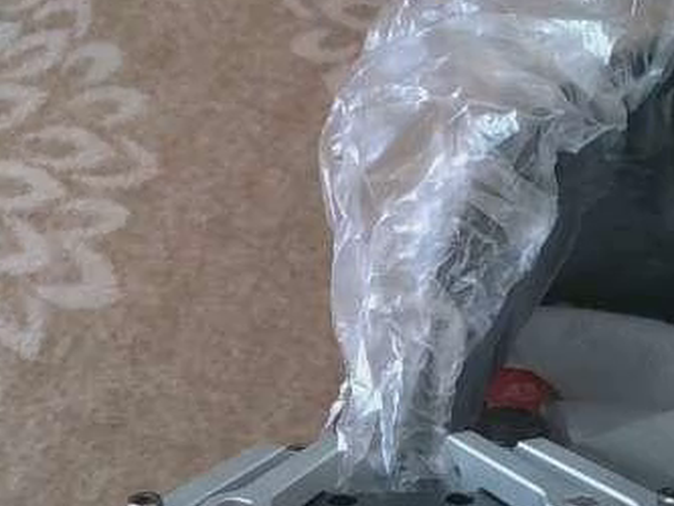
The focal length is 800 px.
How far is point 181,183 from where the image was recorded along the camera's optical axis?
56.5 cm

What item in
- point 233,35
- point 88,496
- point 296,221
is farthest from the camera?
point 233,35

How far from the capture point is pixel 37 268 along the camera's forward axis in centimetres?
51.9

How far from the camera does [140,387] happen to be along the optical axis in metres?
0.498

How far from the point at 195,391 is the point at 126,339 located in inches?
2.20

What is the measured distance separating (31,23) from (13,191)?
0.147 metres

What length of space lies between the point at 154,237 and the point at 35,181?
0.091 m

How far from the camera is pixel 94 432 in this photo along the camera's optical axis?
48.1 centimetres

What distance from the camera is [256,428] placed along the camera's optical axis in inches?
19.71

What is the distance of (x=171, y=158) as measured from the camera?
57.2cm

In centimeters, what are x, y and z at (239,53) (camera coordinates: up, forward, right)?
(15.6, 62.4, -7.6)

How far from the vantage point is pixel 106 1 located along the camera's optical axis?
62.2cm

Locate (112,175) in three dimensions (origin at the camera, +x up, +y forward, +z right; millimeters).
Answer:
(54, 557, -157)

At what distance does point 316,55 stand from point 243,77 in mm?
64

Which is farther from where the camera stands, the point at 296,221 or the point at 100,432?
the point at 296,221

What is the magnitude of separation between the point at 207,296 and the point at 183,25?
9.12 inches

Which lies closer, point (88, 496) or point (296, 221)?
point (88, 496)

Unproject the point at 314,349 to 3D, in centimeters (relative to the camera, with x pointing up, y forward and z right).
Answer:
(-6.4, 53.0, -1.5)

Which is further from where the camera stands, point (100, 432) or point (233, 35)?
point (233, 35)

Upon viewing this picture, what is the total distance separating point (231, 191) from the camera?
1.871 feet

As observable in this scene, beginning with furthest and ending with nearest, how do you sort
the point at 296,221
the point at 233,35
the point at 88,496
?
the point at 233,35 → the point at 296,221 → the point at 88,496

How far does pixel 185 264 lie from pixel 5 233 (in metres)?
0.119

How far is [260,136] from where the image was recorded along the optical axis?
23.41 inches
